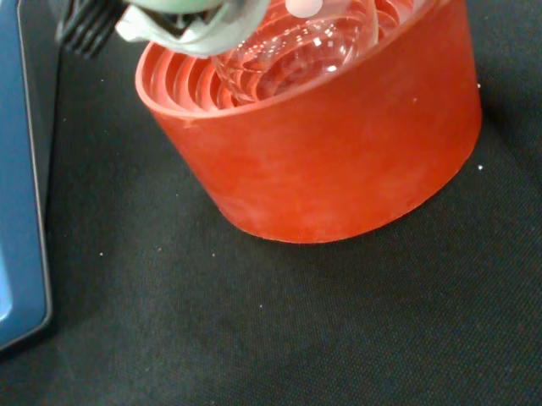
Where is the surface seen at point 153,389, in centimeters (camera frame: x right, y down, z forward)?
(-3.2, 4.9, 13.8)

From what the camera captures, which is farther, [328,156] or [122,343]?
[122,343]

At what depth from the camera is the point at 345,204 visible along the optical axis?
135mm

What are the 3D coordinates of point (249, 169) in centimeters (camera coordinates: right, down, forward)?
(-0.6, -0.9, 13.1)

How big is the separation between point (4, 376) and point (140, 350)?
0.160ft

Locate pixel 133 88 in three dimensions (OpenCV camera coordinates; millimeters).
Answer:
(-70, -58, 260)

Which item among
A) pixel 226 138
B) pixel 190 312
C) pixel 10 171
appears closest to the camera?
pixel 226 138

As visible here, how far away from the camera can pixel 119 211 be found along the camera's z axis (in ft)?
0.643

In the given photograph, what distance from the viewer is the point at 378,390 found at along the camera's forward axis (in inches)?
4.54

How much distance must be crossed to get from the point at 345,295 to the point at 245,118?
53 millimetres

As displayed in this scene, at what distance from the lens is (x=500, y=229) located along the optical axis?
5.12 inches

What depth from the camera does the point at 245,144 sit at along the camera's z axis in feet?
0.406

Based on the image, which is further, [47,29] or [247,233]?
[47,29]

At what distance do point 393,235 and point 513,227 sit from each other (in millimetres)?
29

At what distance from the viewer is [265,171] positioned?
0.130m

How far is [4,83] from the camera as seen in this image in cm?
20.3

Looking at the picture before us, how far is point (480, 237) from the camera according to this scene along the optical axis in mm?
131

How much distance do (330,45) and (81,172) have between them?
4.99 inches

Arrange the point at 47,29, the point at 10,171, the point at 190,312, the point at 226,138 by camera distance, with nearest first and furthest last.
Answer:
the point at 226,138, the point at 190,312, the point at 10,171, the point at 47,29

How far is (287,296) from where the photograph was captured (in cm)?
14.1

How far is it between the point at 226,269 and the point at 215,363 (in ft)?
0.098

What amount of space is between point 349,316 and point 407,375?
21mm

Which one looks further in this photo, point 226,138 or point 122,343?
point 122,343
